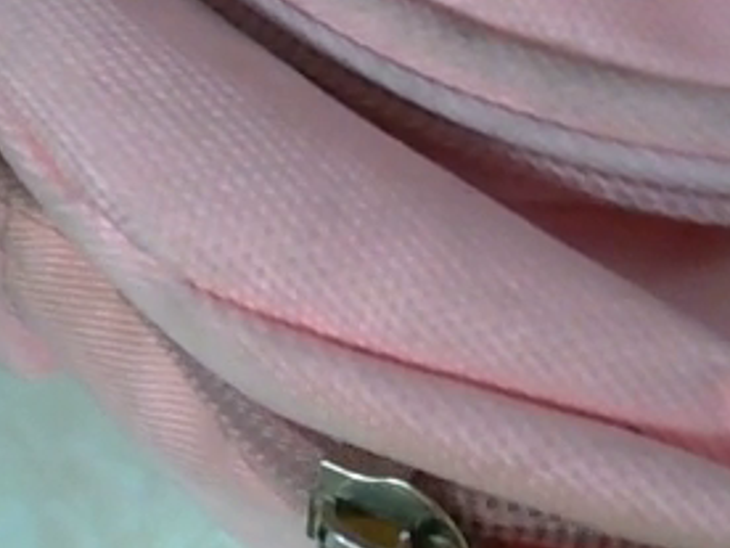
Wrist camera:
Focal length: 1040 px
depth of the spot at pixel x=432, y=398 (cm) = 8.3
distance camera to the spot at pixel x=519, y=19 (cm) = 9.2
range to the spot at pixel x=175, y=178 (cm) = 8.6
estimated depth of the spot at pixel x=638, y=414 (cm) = 8.3
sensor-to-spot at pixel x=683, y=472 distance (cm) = 8.2
